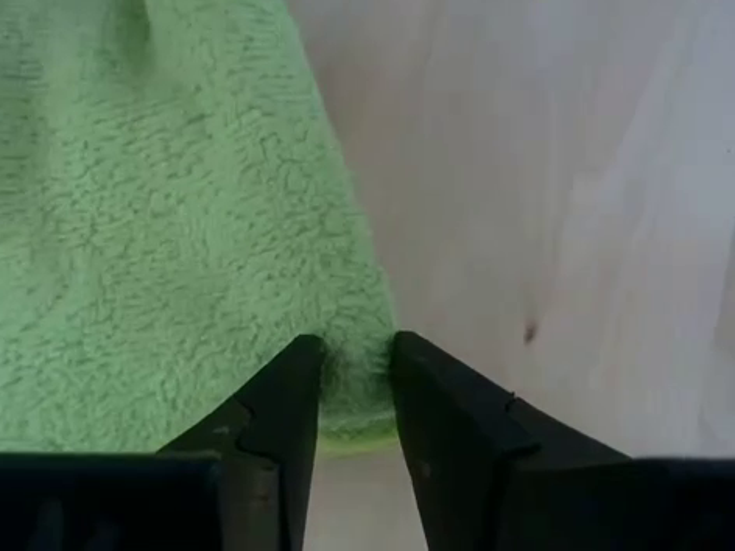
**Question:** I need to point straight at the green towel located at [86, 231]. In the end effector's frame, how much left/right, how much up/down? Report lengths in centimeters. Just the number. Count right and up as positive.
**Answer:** (-6.1, 2.5)

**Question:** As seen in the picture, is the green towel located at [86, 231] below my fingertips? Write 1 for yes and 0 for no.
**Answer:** 0

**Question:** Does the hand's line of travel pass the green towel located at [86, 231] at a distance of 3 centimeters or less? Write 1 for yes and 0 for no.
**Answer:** 0

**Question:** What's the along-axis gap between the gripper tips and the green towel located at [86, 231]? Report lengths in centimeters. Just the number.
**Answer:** 1.8

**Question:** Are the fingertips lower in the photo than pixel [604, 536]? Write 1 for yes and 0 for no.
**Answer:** 0

